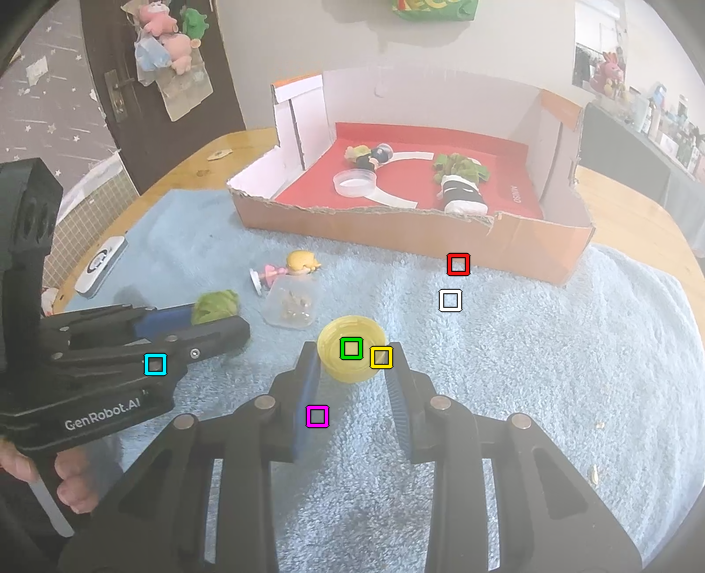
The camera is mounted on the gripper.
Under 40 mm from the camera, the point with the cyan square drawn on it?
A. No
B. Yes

A

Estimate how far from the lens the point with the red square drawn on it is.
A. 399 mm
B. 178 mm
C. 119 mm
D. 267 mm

B

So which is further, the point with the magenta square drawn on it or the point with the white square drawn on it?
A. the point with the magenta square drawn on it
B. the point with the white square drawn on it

B

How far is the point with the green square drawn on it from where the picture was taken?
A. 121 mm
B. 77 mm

A

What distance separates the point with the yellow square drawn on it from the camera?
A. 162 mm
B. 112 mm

B

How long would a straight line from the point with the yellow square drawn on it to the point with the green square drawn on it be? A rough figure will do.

16 mm.

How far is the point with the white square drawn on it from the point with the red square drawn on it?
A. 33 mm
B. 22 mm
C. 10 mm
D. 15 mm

A

